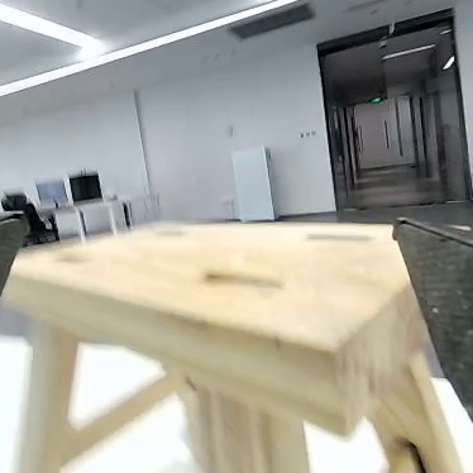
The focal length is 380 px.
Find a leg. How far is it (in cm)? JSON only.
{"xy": [51, 371], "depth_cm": 28.2}
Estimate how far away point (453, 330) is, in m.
0.079
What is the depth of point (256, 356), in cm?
15.7
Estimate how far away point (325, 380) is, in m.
0.136
